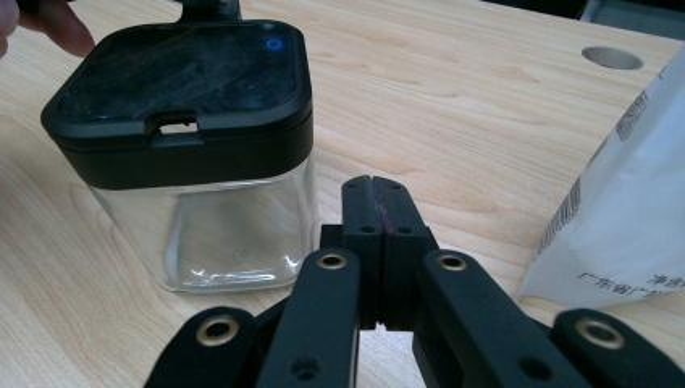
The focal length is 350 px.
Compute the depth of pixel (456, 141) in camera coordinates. ~22.9cm
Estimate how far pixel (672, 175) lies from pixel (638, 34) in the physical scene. ~37.0cm
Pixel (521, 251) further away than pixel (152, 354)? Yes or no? yes
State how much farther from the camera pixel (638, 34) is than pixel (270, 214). ~23.8cm
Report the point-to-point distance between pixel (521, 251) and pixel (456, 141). ~8.8cm
